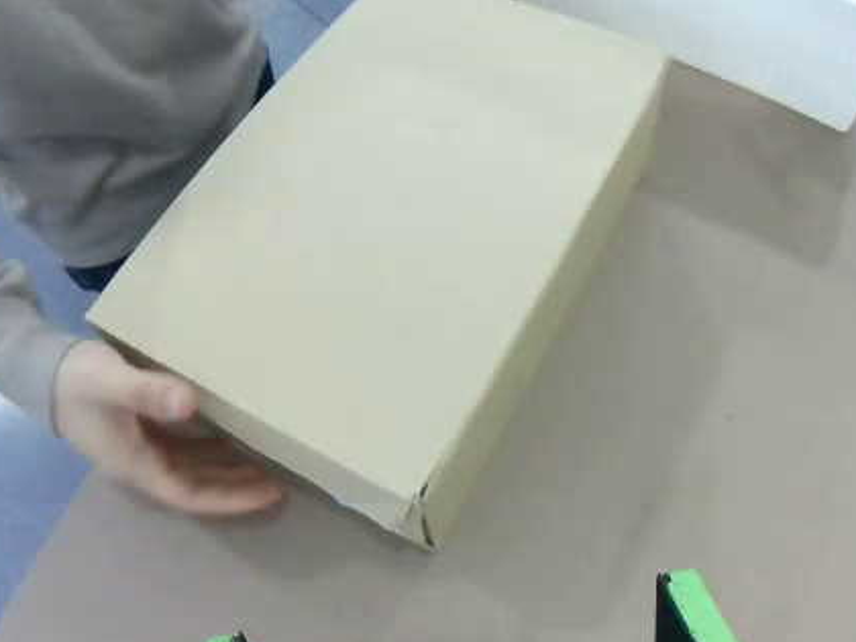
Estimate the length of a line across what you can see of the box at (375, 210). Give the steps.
Real size ~ 22.7 cm
Edge pixels: (234, 133), (565, 314)
Size in the image = sqrt((565 - 234)**2 + (314 - 133)**2) = 377 px
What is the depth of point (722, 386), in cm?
46.4
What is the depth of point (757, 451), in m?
0.444
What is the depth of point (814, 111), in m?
0.537
